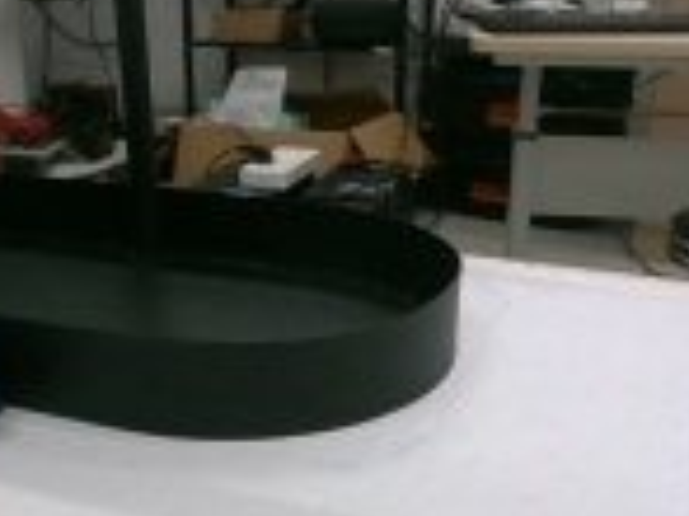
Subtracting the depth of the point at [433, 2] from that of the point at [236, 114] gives -0.55 meters.
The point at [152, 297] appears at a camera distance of 0.40 meters.
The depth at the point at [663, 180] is 1.94 meters.
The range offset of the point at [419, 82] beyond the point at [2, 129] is 0.49 meters.
